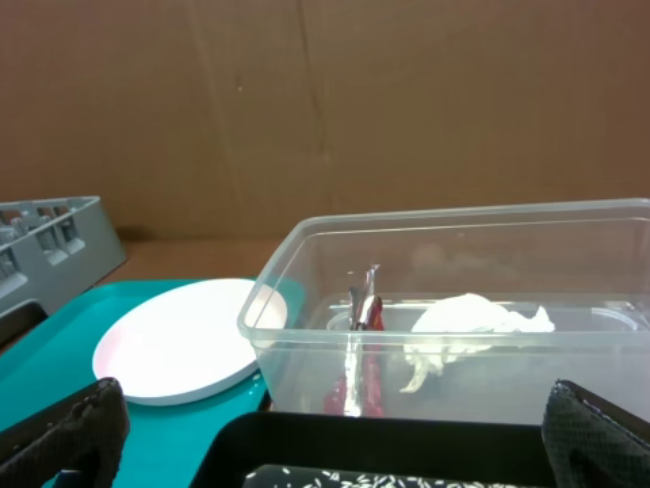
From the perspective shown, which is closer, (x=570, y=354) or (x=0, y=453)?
(x=0, y=453)

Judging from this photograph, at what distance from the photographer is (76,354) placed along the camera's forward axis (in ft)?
1.52

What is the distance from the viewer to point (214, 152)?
64.6 centimetres

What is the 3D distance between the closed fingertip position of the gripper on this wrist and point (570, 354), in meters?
0.20

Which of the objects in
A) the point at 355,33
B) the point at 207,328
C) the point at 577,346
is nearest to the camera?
the point at 577,346

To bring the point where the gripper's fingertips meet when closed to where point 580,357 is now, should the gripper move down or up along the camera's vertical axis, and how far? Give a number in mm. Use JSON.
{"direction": "down", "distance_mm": 28}

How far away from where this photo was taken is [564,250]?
38.7 cm

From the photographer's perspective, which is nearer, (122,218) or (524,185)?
(524,185)

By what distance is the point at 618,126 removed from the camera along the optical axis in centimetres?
51.0

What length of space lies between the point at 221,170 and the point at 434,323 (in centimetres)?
41.7

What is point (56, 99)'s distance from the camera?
66.9 centimetres

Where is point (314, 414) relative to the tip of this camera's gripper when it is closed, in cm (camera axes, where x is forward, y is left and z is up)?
(19.0, 0.8, -7.6)

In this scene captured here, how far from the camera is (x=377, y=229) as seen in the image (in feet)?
1.36

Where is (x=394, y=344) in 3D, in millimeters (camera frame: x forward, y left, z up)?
(261, -42, -60)

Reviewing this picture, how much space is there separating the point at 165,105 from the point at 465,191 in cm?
43.8

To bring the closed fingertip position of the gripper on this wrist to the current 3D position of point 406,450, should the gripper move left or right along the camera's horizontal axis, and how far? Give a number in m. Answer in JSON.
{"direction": "right", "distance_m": 0.050}

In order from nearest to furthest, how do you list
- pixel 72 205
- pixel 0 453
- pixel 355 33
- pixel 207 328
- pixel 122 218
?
pixel 0 453
pixel 207 328
pixel 355 33
pixel 72 205
pixel 122 218

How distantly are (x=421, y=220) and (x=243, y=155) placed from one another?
0.33 metres

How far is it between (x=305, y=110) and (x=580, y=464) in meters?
0.56

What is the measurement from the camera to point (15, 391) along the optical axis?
1.388 feet

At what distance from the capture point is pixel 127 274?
64.6 centimetres

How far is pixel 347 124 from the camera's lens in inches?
22.95

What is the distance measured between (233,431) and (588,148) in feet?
1.67

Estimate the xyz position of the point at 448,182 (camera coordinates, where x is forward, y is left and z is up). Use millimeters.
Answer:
(587, -167, 83)

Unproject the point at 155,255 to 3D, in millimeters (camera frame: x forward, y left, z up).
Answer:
(694, 267, -18)

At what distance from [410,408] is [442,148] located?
376mm

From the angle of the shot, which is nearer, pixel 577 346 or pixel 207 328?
pixel 577 346
